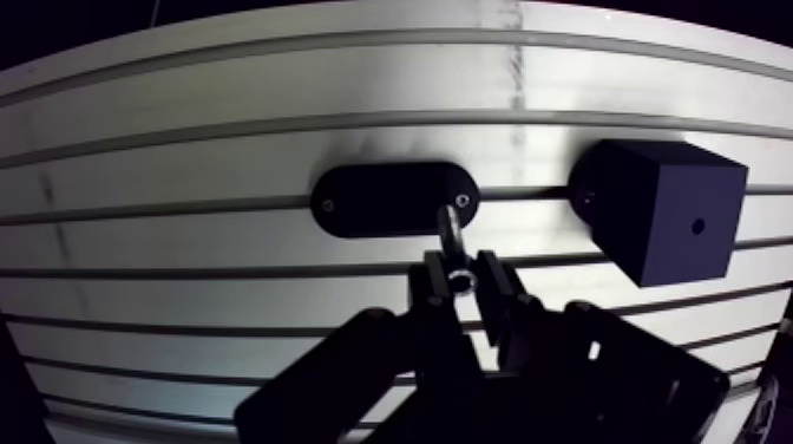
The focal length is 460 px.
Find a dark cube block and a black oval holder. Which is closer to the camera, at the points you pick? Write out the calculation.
Dark cube block: pixel (661, 213), depth ~ 21.5 cm
Black oval holder: pixel (378, 198), depth ~ 27.2 cm
Compare the depths: 21.5 < 27.2
Closer: dark cube block
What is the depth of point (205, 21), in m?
0.244
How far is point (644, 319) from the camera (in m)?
0.322
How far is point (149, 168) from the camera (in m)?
0.279
